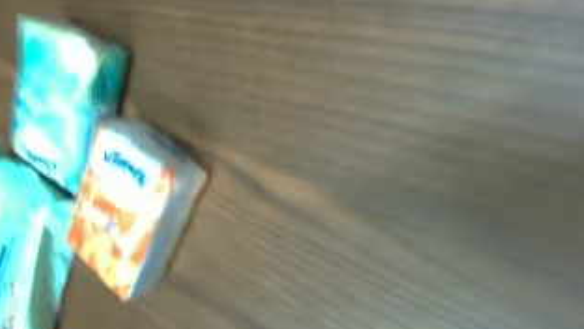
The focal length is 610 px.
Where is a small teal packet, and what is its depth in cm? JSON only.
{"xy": [71, 66], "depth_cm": 27.9}
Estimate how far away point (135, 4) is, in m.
0.288
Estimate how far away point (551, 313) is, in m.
0.209
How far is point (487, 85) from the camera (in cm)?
20.7
